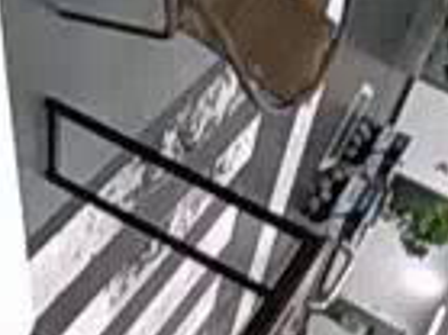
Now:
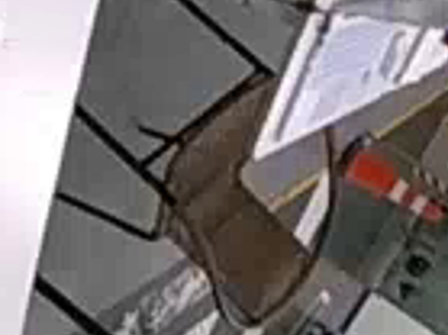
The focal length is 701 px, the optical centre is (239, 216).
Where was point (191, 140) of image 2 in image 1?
out of view
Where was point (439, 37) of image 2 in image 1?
out of view
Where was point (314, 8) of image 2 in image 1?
out of view
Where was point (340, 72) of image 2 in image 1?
out of view
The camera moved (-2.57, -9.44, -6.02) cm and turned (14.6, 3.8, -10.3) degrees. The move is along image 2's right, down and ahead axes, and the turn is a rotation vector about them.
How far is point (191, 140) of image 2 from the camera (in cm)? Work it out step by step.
In image 1: out of view, so can't triangulate
Estimated depth: about 158.3 cm
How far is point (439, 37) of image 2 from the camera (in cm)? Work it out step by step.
In image 1: out of view, so can't triangulate
Estimated depth: about 175.8 cm
